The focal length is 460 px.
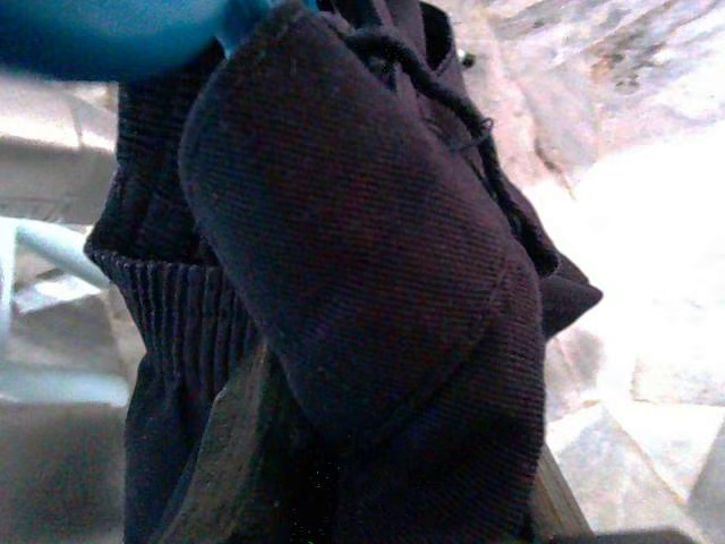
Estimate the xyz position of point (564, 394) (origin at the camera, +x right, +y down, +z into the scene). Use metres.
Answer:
(0.314, 0.199, 0.715)

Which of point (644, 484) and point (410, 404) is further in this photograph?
point (644, 484)

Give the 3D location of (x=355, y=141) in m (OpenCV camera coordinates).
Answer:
(-0.001, -0.016, 0.057)

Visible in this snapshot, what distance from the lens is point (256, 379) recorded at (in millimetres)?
66

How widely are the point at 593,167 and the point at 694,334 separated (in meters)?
0.34

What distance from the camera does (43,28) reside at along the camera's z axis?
0.260ft

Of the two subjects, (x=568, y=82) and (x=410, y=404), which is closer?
(x=410, y=404)

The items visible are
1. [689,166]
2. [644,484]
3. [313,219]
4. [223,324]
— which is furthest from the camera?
[689,166]

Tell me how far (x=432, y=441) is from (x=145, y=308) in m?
0.07

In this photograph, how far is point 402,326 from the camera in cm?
5.5

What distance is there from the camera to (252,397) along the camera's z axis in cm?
6.4

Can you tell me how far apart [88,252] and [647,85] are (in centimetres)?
108.0

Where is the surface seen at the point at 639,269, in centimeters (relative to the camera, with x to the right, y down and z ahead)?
(46.9, 0.2, 77.6)

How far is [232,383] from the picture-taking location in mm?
70

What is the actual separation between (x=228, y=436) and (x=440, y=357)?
0.03 m

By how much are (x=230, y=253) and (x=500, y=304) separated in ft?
0.12

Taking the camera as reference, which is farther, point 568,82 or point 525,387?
point 568,82

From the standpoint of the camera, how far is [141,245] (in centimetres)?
10.3

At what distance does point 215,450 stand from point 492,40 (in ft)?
3.61

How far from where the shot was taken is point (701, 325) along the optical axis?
73.2 centimetres

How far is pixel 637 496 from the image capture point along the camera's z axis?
655 mm

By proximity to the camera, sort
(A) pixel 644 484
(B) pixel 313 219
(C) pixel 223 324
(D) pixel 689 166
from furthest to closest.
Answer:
(D) pixel 689 166, (A) pixel 644 484, (C) pixel 223 324, (B) pixel 313 219

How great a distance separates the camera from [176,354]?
99mm
